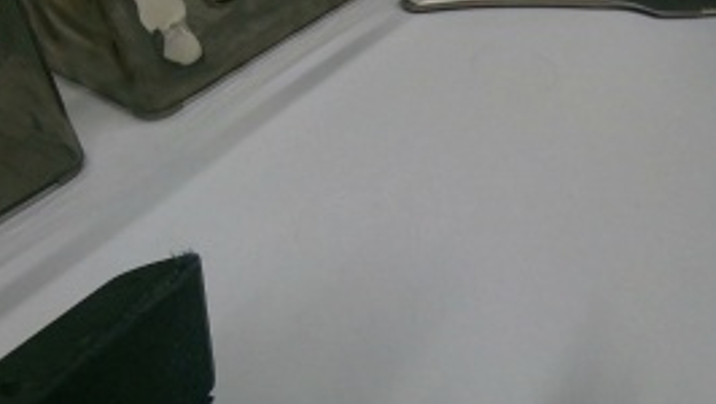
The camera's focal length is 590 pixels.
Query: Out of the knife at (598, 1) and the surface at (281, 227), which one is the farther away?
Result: The knife at (598, 1).
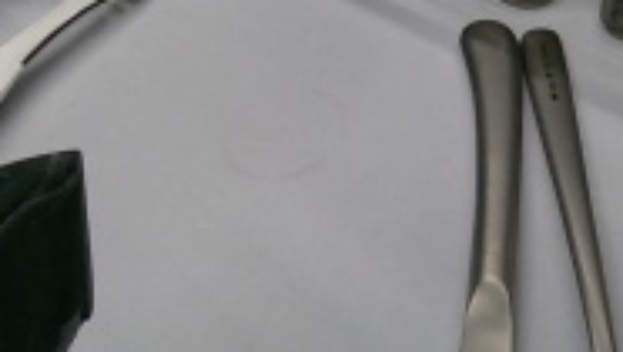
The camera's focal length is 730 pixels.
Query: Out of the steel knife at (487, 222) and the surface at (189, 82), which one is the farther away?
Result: The surface at (189, 82).
